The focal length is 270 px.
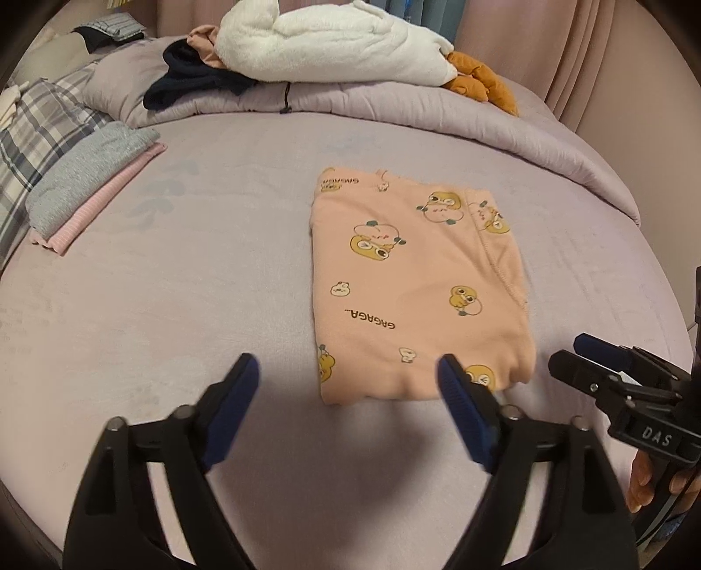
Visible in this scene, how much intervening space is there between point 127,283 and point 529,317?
1.287 ft

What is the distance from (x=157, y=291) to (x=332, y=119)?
409 millimetres

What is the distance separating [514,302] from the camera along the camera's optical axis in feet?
0.65

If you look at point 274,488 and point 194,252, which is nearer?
point 274,488

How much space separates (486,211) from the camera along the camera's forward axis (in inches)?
9.17

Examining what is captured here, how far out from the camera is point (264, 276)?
0.22m

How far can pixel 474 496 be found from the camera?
0.434 feet

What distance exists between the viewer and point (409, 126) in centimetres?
43.8

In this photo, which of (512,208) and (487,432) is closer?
(487,432)

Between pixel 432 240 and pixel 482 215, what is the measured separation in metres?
0.06

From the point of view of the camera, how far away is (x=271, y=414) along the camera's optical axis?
0.515 ft

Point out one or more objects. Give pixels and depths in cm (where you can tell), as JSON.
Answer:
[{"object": "plaid cloth", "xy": [30, 132]}, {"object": "curtain", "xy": [569, 51]}, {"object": "white plush toy", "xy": [333, 44]}, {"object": "rolled duvet", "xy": [439, 110], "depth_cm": 40.0}, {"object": "dark garment", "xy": [192, 82], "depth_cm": 33.3}, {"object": "lilac bed", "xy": [176, 286], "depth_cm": 19.9}]

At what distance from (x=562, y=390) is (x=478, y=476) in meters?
0.12

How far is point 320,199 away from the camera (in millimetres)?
257

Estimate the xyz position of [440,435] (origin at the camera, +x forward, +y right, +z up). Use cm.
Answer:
(16.0, 6.3, -10.2)

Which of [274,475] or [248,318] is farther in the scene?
[248,318]

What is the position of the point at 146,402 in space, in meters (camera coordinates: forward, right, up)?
(0.141, -0.148, -0.083)

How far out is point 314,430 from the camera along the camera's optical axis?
0.15 meters
